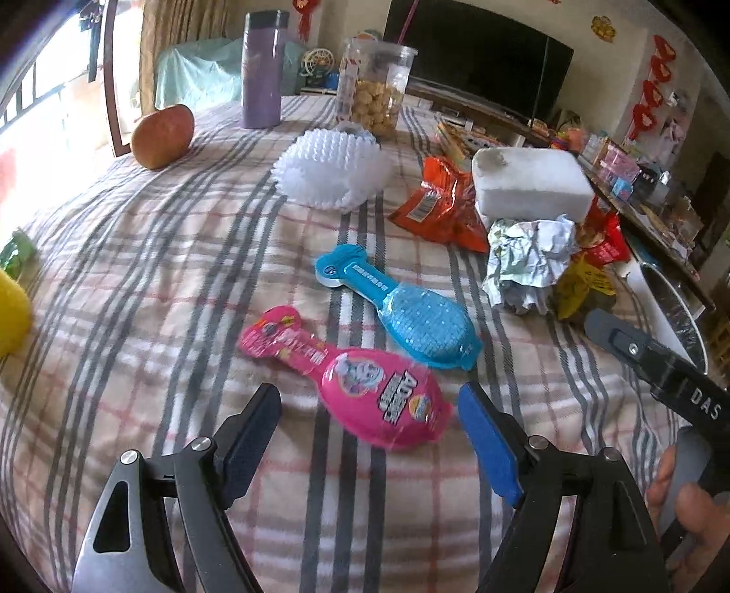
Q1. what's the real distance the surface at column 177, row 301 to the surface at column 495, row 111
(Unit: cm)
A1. About 192.8 centimeters

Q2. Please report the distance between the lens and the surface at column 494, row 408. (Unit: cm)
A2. About 9.0 centimeters

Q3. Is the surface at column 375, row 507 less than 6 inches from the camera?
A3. Yes

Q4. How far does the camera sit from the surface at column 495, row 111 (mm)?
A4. About 1303 millimeters

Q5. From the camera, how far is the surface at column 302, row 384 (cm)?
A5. About 13.3 centimeters

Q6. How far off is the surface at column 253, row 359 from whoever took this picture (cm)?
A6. About 13.5 centimeters

